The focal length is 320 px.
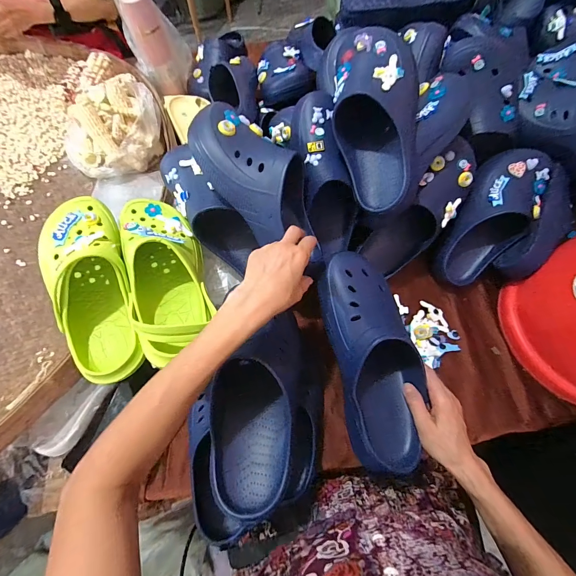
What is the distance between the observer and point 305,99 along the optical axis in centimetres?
52.6

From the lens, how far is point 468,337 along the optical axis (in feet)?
1.902

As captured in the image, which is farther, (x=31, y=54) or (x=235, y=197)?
(x=31, y=54)

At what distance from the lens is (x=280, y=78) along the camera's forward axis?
27.74 inches

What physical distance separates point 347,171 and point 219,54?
644mm

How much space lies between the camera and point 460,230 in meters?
0.588

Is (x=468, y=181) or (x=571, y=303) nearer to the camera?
(x=571, y=303)

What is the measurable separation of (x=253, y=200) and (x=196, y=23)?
7.824 feet

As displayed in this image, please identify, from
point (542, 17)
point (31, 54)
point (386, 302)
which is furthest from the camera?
point (31, 54)

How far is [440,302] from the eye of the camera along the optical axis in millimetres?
611

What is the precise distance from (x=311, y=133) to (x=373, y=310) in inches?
11.98

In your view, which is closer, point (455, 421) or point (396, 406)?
point (455, 421)

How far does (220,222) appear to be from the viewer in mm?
528

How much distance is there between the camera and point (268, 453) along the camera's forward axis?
393 mm

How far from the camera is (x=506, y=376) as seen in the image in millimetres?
557

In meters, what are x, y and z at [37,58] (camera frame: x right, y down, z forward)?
(-0.743, -0.680, 0.936)

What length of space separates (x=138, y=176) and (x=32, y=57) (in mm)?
650

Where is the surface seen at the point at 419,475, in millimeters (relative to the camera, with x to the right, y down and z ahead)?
(225, 322, 540)

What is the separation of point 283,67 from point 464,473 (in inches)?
33.09

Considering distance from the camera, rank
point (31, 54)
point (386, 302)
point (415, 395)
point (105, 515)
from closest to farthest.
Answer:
point (105, 515), point (415, 395), point (386, 302), point (31, 54)

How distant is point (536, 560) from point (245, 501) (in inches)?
12.67

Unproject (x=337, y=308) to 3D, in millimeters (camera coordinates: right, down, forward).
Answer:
(70, 29, 446)

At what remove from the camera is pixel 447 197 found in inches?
21.79
